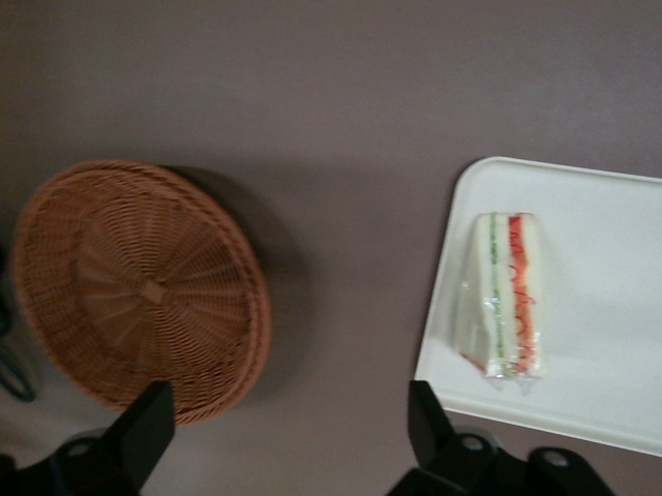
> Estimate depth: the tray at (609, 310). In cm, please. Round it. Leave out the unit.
38
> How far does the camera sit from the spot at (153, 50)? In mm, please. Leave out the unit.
387
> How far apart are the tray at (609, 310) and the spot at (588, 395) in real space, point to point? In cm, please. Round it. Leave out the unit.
9
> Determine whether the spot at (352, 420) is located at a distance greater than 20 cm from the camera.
Yes
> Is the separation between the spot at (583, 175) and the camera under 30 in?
Yes
